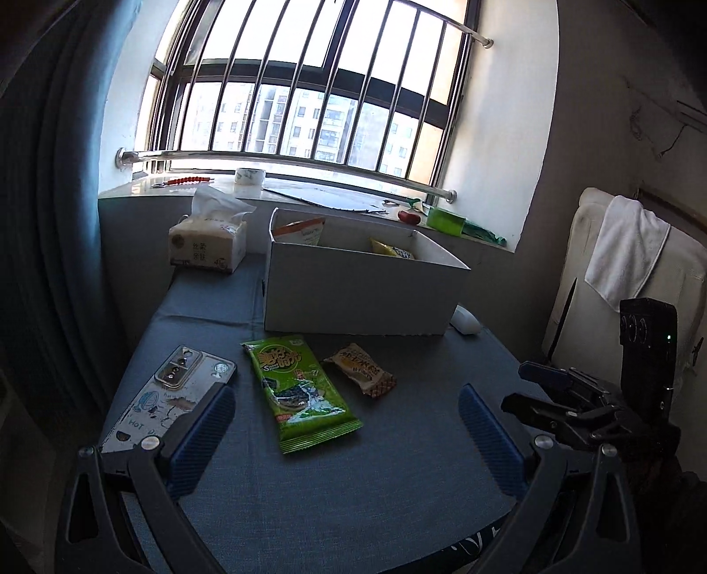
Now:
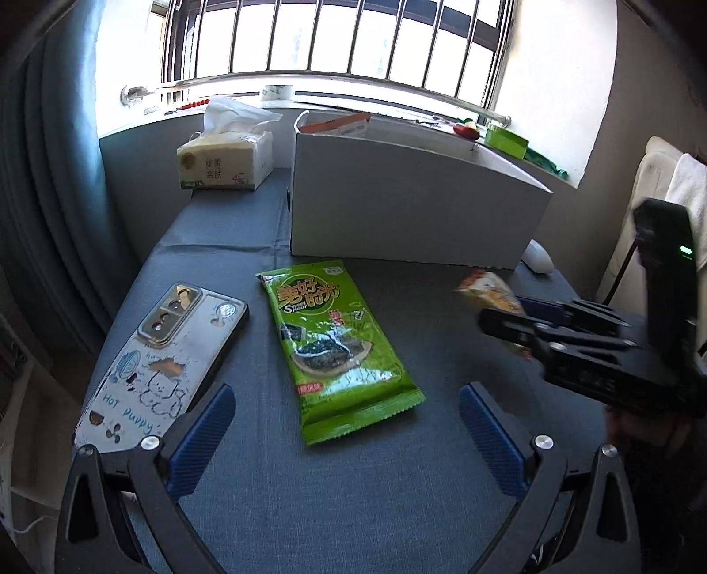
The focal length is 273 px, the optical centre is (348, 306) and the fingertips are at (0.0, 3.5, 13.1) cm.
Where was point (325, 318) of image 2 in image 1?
[292, 375]
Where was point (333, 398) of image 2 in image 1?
[300, 424]
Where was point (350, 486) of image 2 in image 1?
[315, 482]
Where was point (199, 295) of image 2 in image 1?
[200, 355]
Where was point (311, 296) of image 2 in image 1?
[281, 360]
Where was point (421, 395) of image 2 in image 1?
[360, 423]
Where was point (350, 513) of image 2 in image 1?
[316, 500]
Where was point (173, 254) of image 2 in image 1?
[172, 322]
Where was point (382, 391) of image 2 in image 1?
[334, 420]
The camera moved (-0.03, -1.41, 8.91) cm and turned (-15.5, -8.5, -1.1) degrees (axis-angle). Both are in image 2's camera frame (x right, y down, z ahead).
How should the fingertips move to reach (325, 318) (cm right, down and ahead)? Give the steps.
In image 1: (292, 375)
Lens distortion: too large to triangulate
Estimated depth ≈ 19.3 cm
Right of the camera = (x − centre x) × depth / focal length = (325 − 348) × 19.3 / 273 = -1.6 cm
Down from the camera = (y − centre y) × depth / focal length = (318 − 306) × 19.3 / 273 = 0.8 cm
Offset = (right, down, depth) − fingertips = (-1.6, 0.8, 19.3) − (0.0, 3.5, 13.1) = (-1.6, -2.7, 6.2) cm
Is that point where the fingertips would close? no
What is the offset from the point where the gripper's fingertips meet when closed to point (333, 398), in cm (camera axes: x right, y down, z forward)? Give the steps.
In image 1: (300, 424)
Lens distortion: too large to triangulate
Estimated depth ≈ 14.9 cm
Right of the camera ≈ -0.8 cm
Down from the camera ≈ 5.3 cm
Offset = (right, down, depth) − fingertips = (-0.8, 5.3, 14.9) − (0.0, 3.5, 13.1) = (-0.8, 1.8, 1.8) cm
Is that point where the fingertips would close? no
